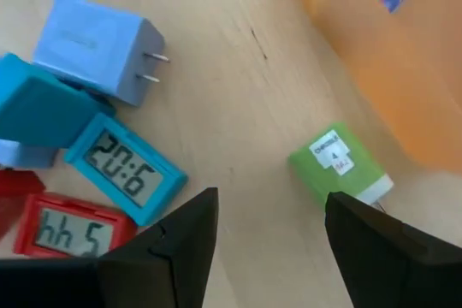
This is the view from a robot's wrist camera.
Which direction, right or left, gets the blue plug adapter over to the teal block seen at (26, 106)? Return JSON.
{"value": "left"}
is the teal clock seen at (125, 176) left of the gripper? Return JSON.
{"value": true}
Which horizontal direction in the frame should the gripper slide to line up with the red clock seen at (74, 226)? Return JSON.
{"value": "left"}
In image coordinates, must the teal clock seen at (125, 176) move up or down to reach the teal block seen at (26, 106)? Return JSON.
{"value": "up"}
